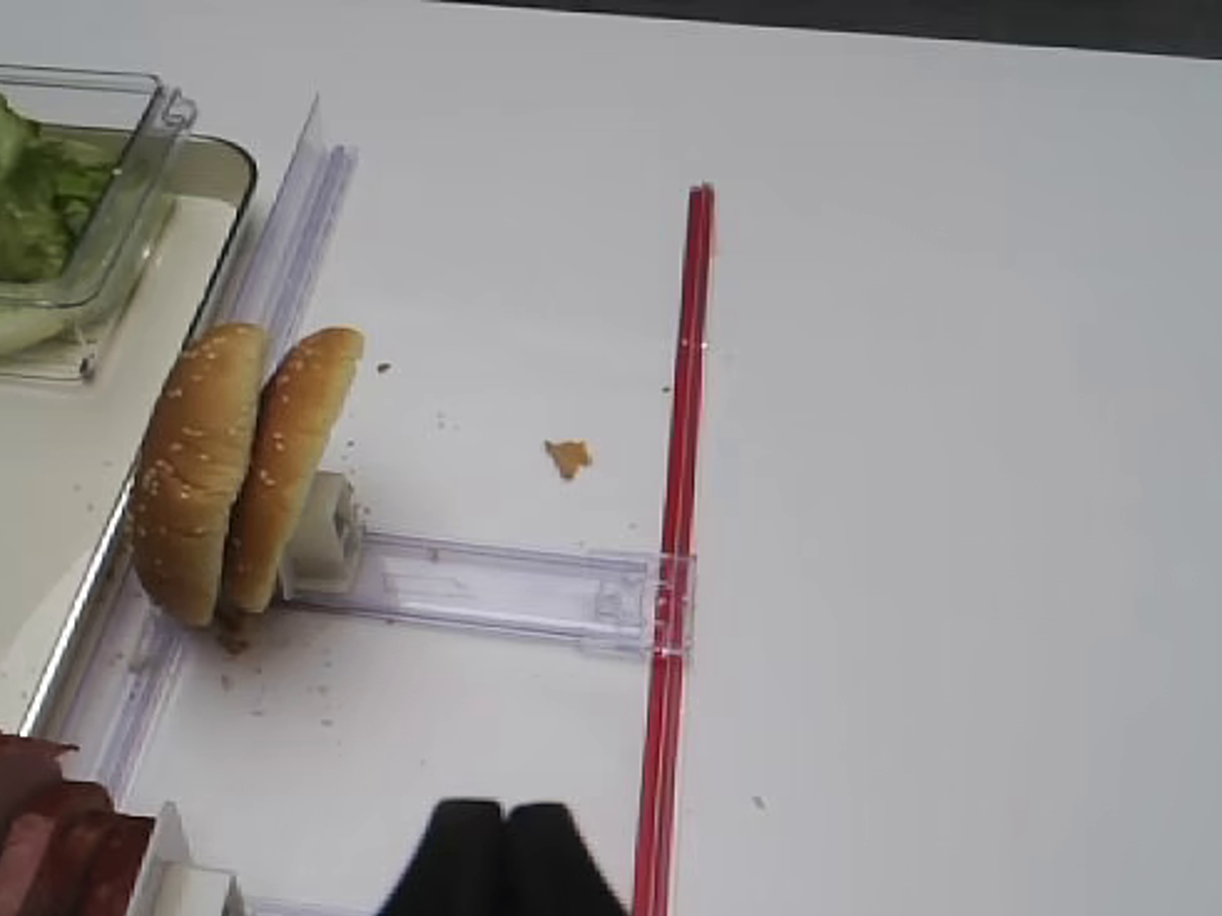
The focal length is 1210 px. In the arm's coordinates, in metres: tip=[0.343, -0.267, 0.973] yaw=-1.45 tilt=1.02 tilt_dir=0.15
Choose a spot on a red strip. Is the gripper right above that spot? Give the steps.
Red strip: at (658, 807)
Going straight down, the gripper lands: below the image
Error right in the image ≈ 0.036 m
Error up in the image ≈ 0.101 m
Image right, in the arm's axes = (cos(yaw), sin(yaw)) = (cos(-1.45), sin(-1.45)) = (0.121, -0.993)
Image up, in the arm's axes = (-sin(yaw), cos(yaw)) = (0.993, 0.121)
Move = error right * image right + error up * image up = 0.036 * (0.121, -0.993) + 0.101 * (0.993, 0.121) = (0.105, -0.024) m
New position = tip + move = (0.343, -0.267) + (0.105, -0.024) = (0.448, -0.291) m
Length of the move = sqrt(0.105^2 + (-0.024)^2) = 0.108 m
Lined up (within 0.02 m)? 0.108 >= 0.02, so no
